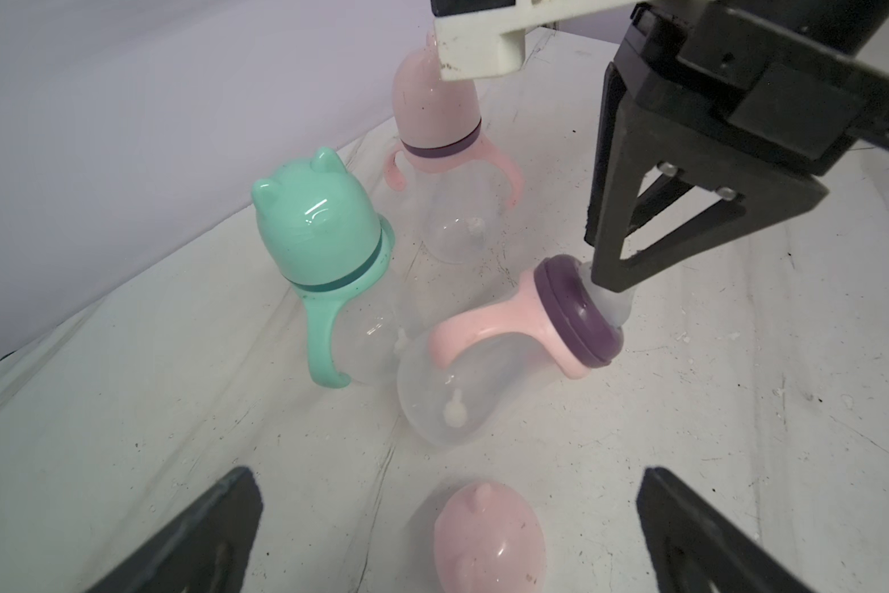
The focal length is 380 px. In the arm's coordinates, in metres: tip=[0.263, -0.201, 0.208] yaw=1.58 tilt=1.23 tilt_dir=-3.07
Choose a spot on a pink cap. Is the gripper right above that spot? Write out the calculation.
Pink cap: at (488, 536)
Where the gripper would land: (499, 579)
Gap right in the picture ~ -0.005 m
Gap up in the picture ~ 0.017 m
Picture right, in the arm's axes = (cos(yaw), sin(yaw)) = (cos(1.58), sin(1.58)) = (-0.009, 1.000)
Picture up, in the arm's axes = (-sin(yaw), cos(yaw)) = (-1.000, -0.009)
Move = gap right * picture right + gap up * picture up = -0.005 * (-0.009, 1.000) + 0.017 * (-1.000, -0.009) = (-0.017, -0.005) m
Target = tip + move = (0.263, -0.201) + (-0.017, -0.005) = (0.246, -0.206) m
Distance to move = sqrt((-0.017)**2 + (-0.005)**2) = 0.018 m
Lined up (within 0.02 m)? 0.018 < 0.02, so yes
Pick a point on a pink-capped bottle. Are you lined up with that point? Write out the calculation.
Pink-capped bottle: at (538, 338)
Where the gripper would land: (499, 579)
Gap right in the picture ~ 0.033 m
Gap up in the picture ~ 0.088 m
Picture right, in the arm's axes = (cos(yaw), sin(yaw)) = (cos(1.58), sin(1.58)) = (-0.009, 1.000)
Picture up, in the arm's axes = (-sin(yaw), cos(yaw)) = (-1.000, -0.009)
Move = gap right * picture right + gap up * picture up = 0.033 * (-0.009, 1.000) + 0.088 * (-1.000, -0.009) = (-0.088, 0.032) m
Target = tip + move = (0.263, -0.201) + (-0.088, 0.032) = (0.175, -0.169) m
Distance to move = sqrt((-0.088)**2 + 0.032**2) = 0.094 m
Lined up (within 0.02 m)? 0.094 >= 0.02, so no
